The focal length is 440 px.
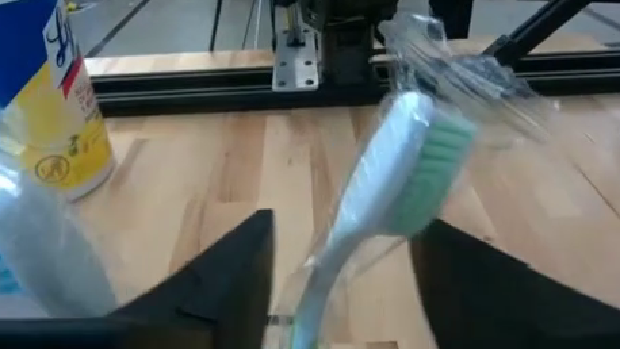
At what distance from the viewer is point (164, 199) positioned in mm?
369

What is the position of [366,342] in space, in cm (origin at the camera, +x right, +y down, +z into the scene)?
(3.2, 9.5, 25.4)

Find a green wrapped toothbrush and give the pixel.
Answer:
(401, 184)

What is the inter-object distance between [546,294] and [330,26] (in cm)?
36.7

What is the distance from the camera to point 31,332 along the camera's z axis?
1.37 inches

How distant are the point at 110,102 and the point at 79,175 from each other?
0.14m

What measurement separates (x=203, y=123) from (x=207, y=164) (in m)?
0.08

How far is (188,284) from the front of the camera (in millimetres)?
69

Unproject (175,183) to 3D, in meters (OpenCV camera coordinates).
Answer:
(-0.119, 0.008, 0.387)

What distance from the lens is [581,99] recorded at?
1.592 ft

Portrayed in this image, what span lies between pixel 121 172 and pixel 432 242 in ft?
1.22

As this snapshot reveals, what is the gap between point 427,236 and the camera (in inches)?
3.77

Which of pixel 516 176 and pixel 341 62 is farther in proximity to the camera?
pixel 341 62

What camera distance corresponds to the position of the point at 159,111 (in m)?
0.49

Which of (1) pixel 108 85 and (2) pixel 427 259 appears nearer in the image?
(2) pixel 427 259

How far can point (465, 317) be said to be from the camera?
79mm

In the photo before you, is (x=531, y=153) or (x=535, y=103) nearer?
(x=531, y=153)

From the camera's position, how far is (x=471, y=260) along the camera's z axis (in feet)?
0.26
